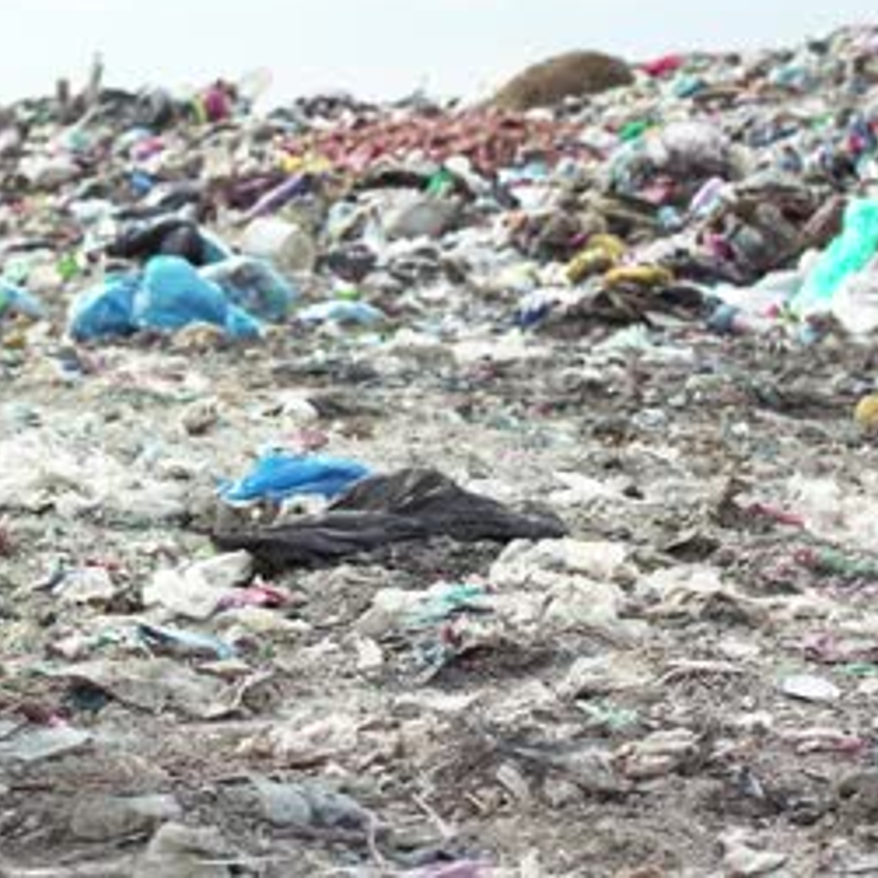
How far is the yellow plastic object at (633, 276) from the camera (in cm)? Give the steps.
Endpoints: (603, 274), (671, 275)
Physical size ≈ 26.0 cm
Size in pixels = sqrt((671 - 603)^2 + (275 - 274)^2) = 68 px
Focal length ≈ 2250 px
Depth = focal length * physical size / size in pixels = 2250 * 26.0 / 68 = 860.3 cm
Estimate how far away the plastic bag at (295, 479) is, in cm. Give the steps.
Endpoints: (230, 483), (369, 475)
Physical size ≈ 29.7 cm
Size in pixels = sqrt((369 - 230)^2 + (483 - 475)^2) = 139 px
Depth = focal length * physical size / size in pixels = 2250 * 29.7 / 139 = 480.8 cm
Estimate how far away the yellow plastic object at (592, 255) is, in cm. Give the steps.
Endpoints: (566, 277), (625, 243)
Physical size ≈ 28.0 cm
Size in pixels = sqrt((625 - 566)^2 + (277 - 243)^2) = 68 px
Depth = focal length * physical size / size in pixels = 2250 * 28.0 / 68 = 926.5 cm
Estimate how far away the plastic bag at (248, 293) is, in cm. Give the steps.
Endpoints: (221, 260), (286, 319)
Physical size ≈ 34.1 cm
Size in pixels = sqrt((286 - 221)^2 + (319 - 260)^2) = 88 px
Depth = focal length * physical size / size in pixels = 2250 * 34.1 / 88 = 871.9 cm
